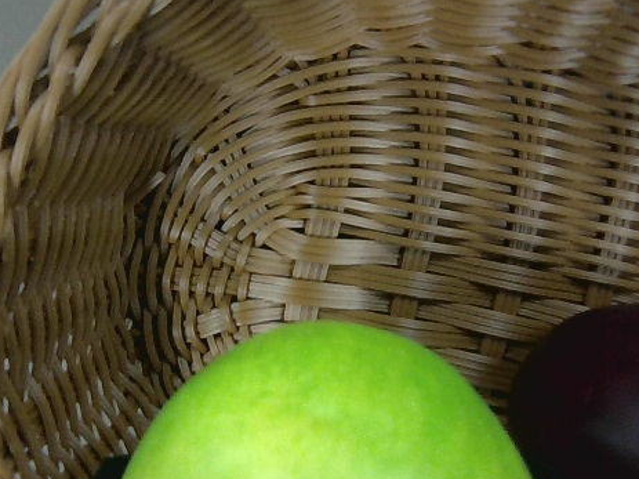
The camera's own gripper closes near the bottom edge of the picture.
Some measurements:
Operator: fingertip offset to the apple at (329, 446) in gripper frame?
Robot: 0.0 inches to the right, 0.7 inches up and 1.0 inches back.
